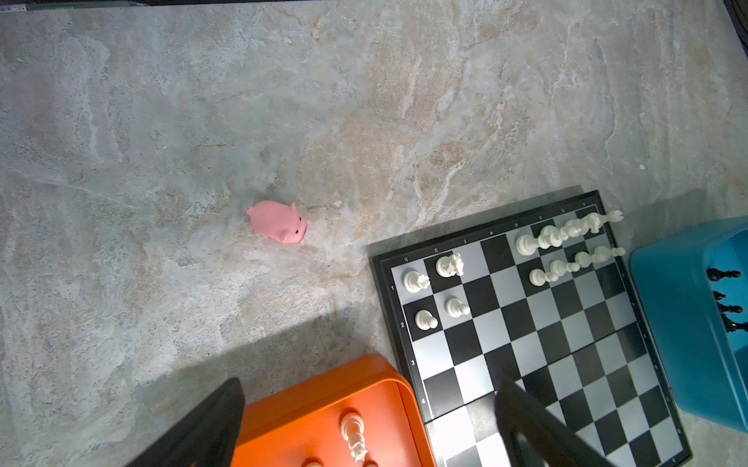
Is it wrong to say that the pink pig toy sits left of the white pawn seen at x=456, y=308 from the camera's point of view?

no

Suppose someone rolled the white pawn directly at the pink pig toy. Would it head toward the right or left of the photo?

left

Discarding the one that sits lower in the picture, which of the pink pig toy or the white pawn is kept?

the pink pig toy

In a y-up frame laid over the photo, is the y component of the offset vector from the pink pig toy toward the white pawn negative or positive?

negative

